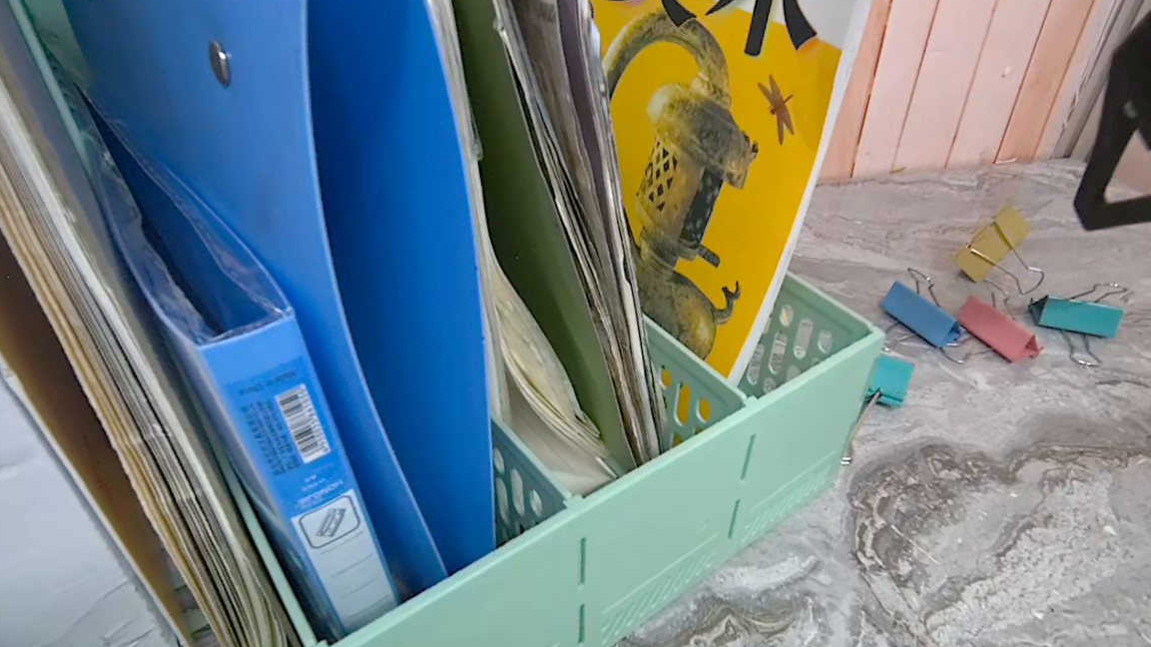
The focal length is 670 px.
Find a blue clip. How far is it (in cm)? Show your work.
Location: (906, 305)
Edge pixels: (888, 292), (956, 340)
Size in pixels = sqrt((956 - 888)**2 + (340 - 292)**2) = 83 px
Actual size ~ 5.3 cm
Distance = focal length * actual size / size in pixels = 670 * 5.3 / 83 = 42.8 cm
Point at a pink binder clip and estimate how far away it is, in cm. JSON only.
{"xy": [979, 317], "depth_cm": 44.7}
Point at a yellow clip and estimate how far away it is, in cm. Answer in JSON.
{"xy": [993, 242], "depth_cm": 49.2}
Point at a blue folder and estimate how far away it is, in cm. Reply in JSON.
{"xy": [248, 17], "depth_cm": 12.0}
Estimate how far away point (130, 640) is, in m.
0.22
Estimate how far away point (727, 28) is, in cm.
27.2
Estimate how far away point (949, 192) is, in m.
0.61
